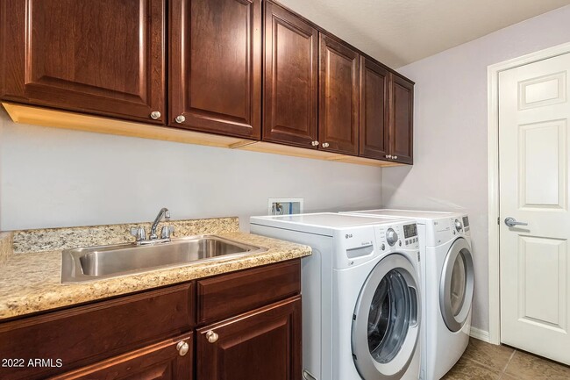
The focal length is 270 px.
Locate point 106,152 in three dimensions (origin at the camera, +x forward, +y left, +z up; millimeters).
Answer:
(1343, 879, 186)

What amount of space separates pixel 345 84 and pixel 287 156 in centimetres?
66

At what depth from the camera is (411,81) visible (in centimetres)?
259

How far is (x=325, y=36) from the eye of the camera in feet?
5.73

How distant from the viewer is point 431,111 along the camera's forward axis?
2.53 meters

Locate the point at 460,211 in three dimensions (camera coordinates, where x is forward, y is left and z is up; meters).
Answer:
(2.33, -1.50, -0.18)

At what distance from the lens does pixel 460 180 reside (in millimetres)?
2342

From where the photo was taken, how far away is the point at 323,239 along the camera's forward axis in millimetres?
1238

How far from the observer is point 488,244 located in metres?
2.19

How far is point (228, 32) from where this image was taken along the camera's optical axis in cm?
131

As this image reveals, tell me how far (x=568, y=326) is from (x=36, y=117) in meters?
3.22

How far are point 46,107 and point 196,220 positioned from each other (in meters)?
0.84

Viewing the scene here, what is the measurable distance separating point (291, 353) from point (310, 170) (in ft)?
4.57

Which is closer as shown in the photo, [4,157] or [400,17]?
[4,157]

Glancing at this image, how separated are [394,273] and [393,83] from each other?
1.64 m

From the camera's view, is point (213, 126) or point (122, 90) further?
point (213, 126)

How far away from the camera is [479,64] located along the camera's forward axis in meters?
2.23

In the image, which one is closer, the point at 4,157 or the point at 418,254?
the point at 4,157

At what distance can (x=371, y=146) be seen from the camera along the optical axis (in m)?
2.11

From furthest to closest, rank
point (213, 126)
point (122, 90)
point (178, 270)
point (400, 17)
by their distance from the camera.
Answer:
1. point (400, 17)
2. point (213, 126)
3. point (122, 90)
4. point (178, 270)

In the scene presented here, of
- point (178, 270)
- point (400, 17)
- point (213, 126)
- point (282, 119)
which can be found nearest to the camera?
point (178, 270)

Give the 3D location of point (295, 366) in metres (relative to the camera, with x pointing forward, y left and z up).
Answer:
(1.19, -0.05, -0.77)

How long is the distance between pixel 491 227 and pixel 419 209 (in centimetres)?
58
